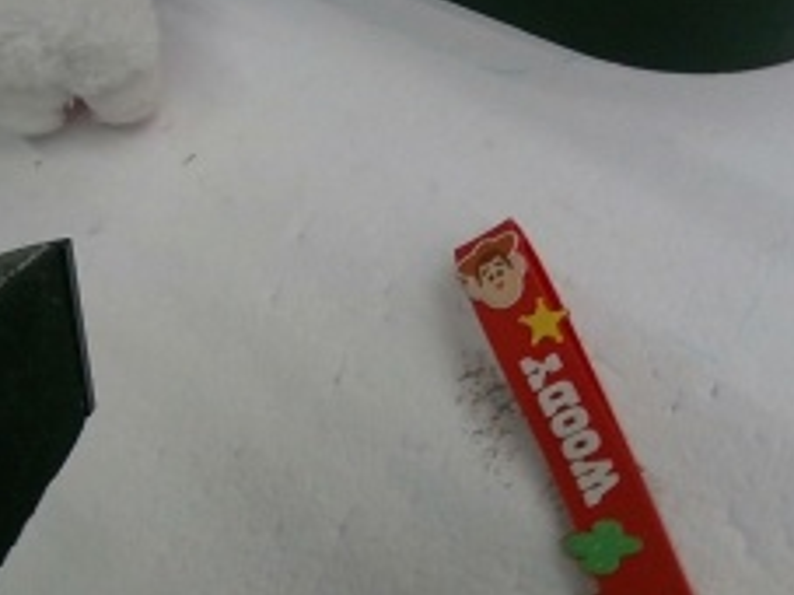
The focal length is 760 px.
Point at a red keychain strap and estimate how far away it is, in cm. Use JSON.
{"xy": [617, 544], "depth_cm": 14.9}
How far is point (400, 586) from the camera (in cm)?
15.5
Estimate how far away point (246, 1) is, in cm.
25.5
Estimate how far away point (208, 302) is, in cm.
19.3
